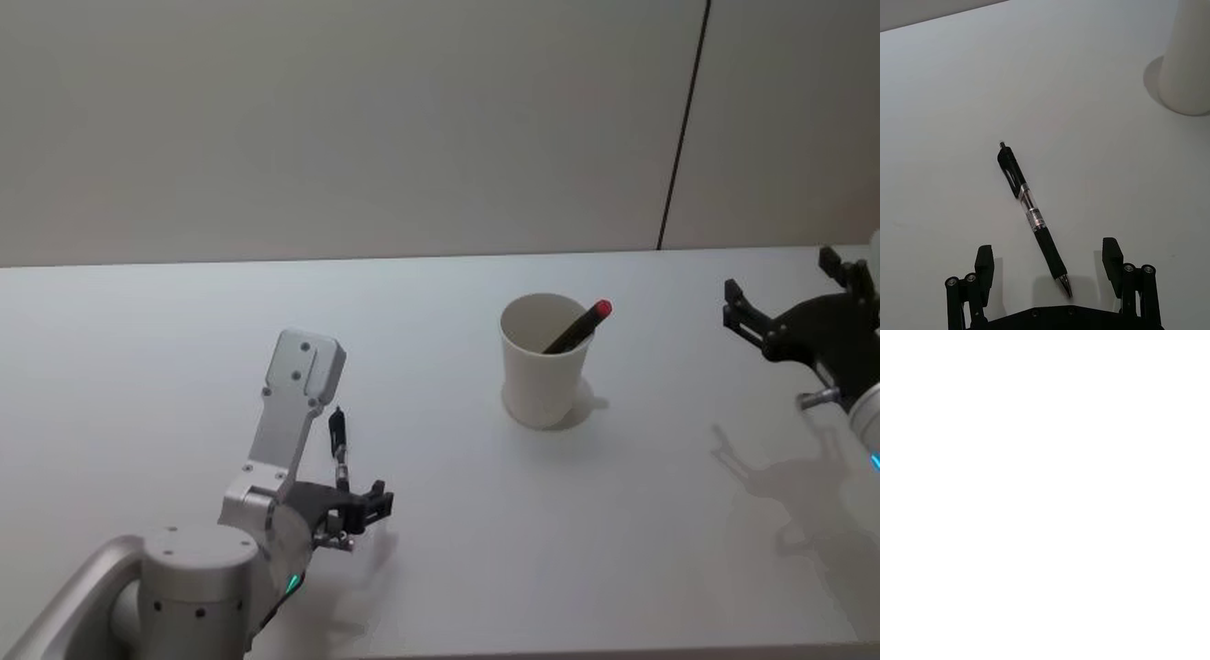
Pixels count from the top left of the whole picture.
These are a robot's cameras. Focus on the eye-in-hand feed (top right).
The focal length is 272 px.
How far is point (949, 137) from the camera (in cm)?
26.9
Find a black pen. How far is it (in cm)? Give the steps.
Pixel: (1029, 209)
Endpoints: (999, 144), (1069, 297)
Span in the image = √((1069 − 999)² + (297 − 144)²) = 168 px
True span ≈ 14.2 cm
Depth = focal length × true span ÷ span in the image = 272 × 14.2 ÷ 168 = 23.0 cm
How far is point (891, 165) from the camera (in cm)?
25.5
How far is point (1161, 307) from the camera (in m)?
0.19
